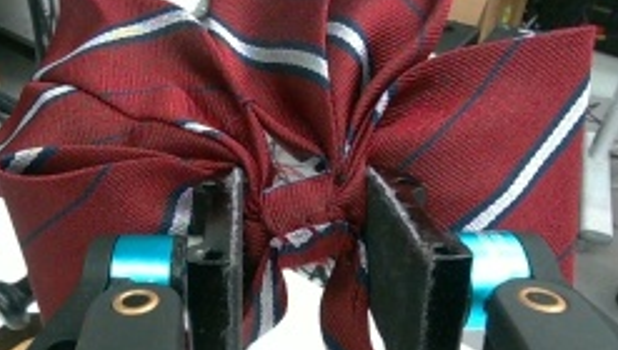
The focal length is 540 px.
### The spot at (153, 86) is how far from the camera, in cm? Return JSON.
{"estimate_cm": 12.0}

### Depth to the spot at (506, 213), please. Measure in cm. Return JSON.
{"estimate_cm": 10.9}

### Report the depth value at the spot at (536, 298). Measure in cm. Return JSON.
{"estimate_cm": 7.5}

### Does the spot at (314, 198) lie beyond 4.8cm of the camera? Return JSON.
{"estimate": true}

